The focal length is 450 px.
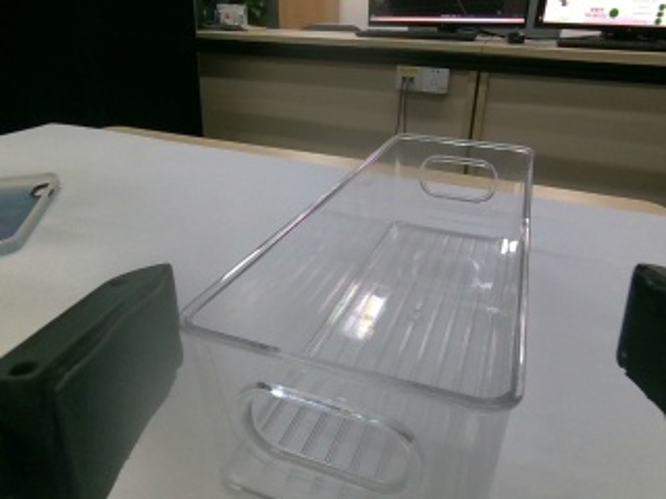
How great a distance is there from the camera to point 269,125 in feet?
5.588

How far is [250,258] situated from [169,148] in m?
0.443

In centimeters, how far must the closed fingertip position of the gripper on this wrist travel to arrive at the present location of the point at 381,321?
14.9

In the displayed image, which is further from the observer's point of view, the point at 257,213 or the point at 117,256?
the point at 257,213

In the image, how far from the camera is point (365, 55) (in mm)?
1154

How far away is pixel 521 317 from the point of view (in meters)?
0.135

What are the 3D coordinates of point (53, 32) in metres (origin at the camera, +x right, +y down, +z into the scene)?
(-0.741, -0.578, 1.232)

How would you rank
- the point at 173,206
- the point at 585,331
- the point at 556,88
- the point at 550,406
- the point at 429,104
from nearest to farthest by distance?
the point at 550,406
the point at 585,331
the point at 173,206
the point at 556,88
the point at 429,104

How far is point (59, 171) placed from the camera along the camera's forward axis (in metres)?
0.487

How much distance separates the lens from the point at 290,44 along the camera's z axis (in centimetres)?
121.4

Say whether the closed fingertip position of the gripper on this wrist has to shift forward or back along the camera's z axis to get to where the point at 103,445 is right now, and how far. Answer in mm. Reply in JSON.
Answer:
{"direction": "back", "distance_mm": 45}

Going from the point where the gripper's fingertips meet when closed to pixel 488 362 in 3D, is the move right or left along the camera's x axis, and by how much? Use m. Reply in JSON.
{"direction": "right", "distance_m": 0.064}

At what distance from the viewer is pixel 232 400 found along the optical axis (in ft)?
0.460

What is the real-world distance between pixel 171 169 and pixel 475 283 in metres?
0.349

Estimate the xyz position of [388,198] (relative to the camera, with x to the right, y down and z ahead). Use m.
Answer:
(0.041, -0.038, 0.336)

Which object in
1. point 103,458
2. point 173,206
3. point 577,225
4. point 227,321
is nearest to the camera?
point 103,458

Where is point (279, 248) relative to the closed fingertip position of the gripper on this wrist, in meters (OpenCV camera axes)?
(-0.036, -0.007, 0.074)

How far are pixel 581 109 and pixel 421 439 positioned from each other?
1.499 metres

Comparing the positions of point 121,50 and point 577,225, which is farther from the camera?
point 121,50

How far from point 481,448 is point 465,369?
0.115 metres

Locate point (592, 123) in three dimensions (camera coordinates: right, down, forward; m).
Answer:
(0.794, -0.387, 1.338)

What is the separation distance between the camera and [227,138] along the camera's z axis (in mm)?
1790

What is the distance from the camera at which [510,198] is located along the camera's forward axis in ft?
1.067

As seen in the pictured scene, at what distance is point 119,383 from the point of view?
70 mm

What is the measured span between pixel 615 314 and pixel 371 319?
143 mm

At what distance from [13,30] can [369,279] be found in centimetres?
127.2

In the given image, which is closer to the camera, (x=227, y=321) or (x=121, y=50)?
(x=227, y=321)
